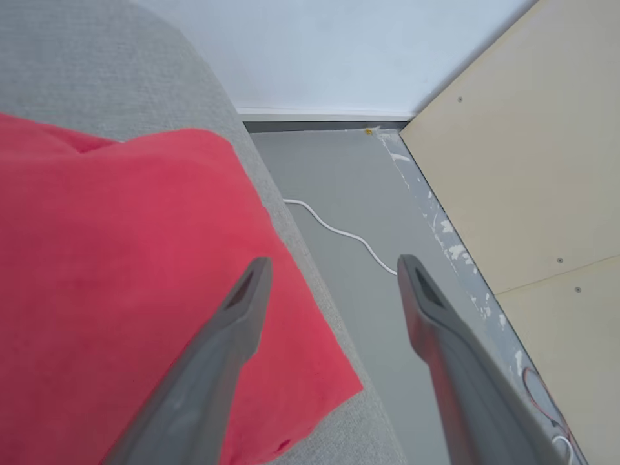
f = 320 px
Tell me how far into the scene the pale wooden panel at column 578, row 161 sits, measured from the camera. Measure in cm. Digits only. 65.0
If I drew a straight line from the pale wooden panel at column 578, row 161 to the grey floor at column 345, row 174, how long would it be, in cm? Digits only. 52.7
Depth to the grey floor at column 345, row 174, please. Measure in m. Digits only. 0.809
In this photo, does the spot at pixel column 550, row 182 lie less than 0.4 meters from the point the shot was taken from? nope
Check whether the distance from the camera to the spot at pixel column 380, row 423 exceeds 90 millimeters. yep
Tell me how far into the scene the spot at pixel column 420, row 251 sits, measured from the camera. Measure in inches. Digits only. 32.4
